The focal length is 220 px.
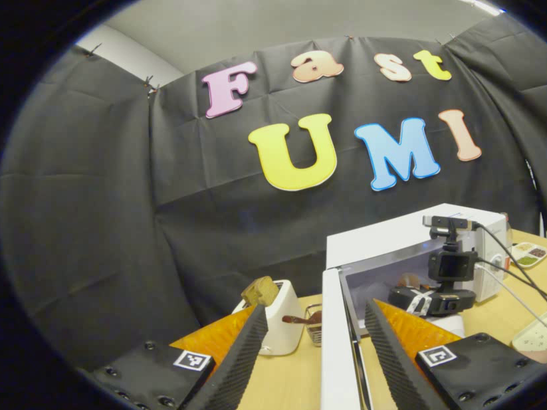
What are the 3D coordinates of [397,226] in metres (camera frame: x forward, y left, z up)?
(0.501, -0.334, -0.068)

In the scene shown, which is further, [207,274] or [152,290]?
[207,274]

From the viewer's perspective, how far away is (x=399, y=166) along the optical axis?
0.75 m

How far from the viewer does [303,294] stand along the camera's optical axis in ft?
2.57

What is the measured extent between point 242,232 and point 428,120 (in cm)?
101.7

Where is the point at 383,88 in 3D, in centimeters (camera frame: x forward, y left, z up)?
(77.2, -49.0, 64.4)

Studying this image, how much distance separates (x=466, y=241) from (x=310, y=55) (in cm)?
116.7

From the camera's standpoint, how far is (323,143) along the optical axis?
0.80 metres

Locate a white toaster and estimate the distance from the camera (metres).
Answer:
(284, 339), 0.421 metres

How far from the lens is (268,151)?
82.6cm

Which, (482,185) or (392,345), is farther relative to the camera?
(482,185)

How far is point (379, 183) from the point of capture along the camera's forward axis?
0.76m

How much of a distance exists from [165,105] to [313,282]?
48.74 inches

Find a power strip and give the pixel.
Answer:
[541, 334]

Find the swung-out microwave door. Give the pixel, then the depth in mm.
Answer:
(339,360), 142 mm

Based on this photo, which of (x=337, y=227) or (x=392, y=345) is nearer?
(x=392, y=345)

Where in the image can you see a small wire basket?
(316,334)

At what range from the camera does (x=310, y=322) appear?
441 millimetres

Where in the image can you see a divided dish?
(529, 254)

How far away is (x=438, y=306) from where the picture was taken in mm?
185

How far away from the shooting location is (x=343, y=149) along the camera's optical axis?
0.79 meters

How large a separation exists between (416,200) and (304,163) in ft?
1.64
